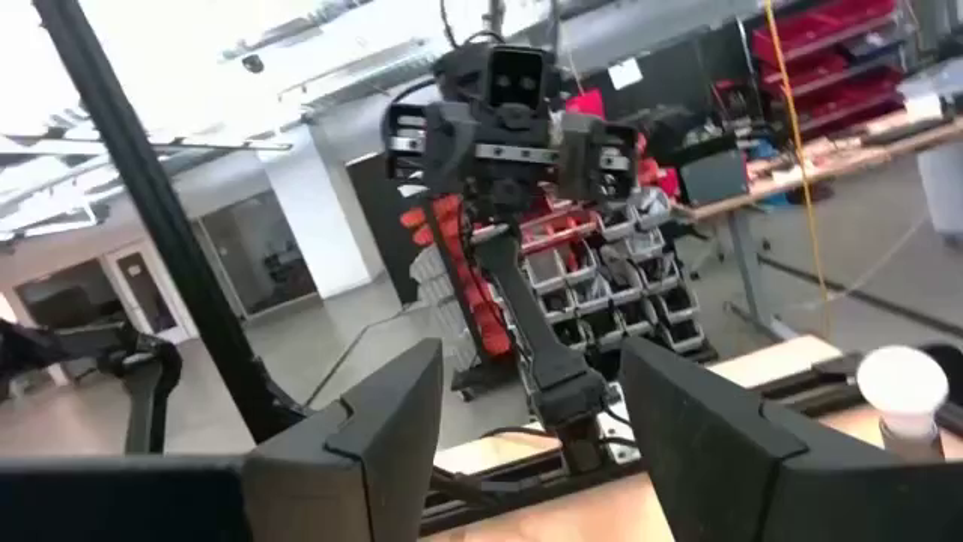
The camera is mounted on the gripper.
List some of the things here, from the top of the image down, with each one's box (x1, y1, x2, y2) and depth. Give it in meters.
1. red storage bin: [763, 53, 849, 96], 4.129 m
2. wooden workbench: [677, 113, 963, 221], 1.952 m
3. wooden workbench: [429, 336, 963, 542], 0.556 m

